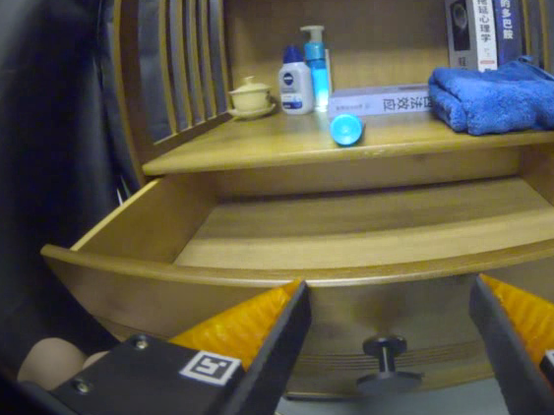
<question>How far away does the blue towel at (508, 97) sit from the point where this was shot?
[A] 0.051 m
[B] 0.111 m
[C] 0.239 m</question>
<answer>C</answer>
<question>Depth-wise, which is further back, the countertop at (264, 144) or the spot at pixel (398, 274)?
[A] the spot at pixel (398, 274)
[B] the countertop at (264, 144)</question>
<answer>B</answer>
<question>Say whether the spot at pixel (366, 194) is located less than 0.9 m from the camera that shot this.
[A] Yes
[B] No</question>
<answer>A</answer>
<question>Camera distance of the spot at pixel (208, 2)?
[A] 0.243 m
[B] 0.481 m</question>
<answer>B</answer>
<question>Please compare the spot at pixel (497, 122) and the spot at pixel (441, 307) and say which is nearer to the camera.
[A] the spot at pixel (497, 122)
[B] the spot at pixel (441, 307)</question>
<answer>B</answer>
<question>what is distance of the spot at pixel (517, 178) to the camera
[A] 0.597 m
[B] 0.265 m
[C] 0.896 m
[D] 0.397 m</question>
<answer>D</answer>
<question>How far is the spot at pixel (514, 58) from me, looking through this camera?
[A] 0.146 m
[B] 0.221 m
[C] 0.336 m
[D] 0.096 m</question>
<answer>C</answer>
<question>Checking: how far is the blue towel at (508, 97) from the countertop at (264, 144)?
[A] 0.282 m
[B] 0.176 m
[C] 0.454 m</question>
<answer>A</answer>
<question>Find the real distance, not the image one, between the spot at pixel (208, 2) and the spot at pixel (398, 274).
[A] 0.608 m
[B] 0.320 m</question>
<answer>A</answer>
